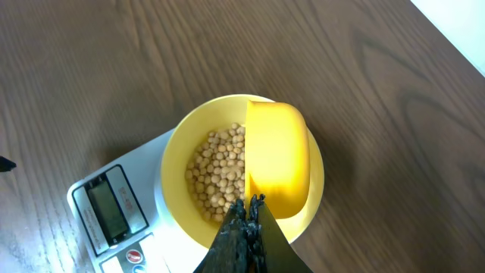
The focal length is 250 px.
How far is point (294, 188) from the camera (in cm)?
10.9
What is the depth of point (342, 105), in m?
0.29
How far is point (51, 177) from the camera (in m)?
0.26
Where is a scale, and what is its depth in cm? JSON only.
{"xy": [137, 242], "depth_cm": 22.5}
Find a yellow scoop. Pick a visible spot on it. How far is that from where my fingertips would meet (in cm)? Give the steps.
Where the fingertips would meet: pixel (239, 225), depth ≈ 9.5 cm
Yellow scoop: pixel (276, 177), depth ≈ 10.9 cm
Ahead = object depth - fingertip depth = 10.9 - 9.5 = 1.4 cm
Right of the fingertips ≈ 1.6 cm
Down from the fingertips ≈ -1.6 cm
Distance = sqrt(ahead^2 + right^2 + down^2) = sqrt(1.4^2 + 1.6^2 + (-1.6)^2) = 2.7 cm
